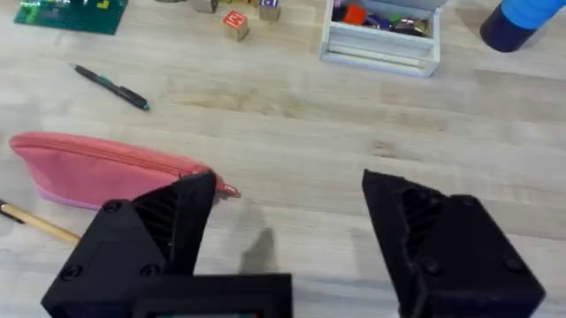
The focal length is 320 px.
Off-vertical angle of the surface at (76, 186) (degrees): 25 degrees
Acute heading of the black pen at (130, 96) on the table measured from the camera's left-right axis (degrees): 30 degrees
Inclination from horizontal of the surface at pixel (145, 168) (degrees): 25 degrees
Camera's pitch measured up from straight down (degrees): 21 degrees
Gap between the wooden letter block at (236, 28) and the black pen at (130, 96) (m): 0.166 m
